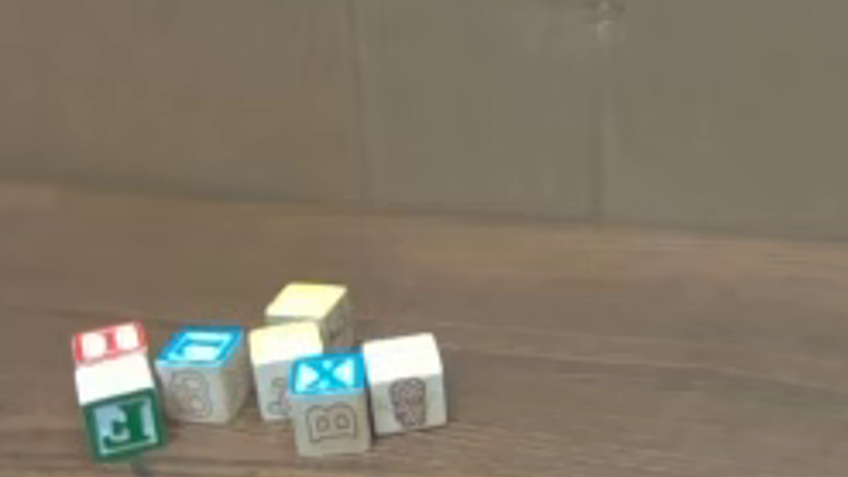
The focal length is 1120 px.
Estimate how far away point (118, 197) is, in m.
0.750
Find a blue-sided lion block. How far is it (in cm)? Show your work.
Pixel: (327, 386)
Opposite edges: (323, 354), (335, 453)
Span in pixels = √((335 − 323)² + (453 − 354)²) = 100 px
Physical span ≈ 4.0 cm
Depth = focal length × physical span / span in pixels = 1120 × 4.0 / 100 = 44.8 cm
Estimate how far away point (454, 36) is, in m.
0.647
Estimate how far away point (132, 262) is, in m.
0.652
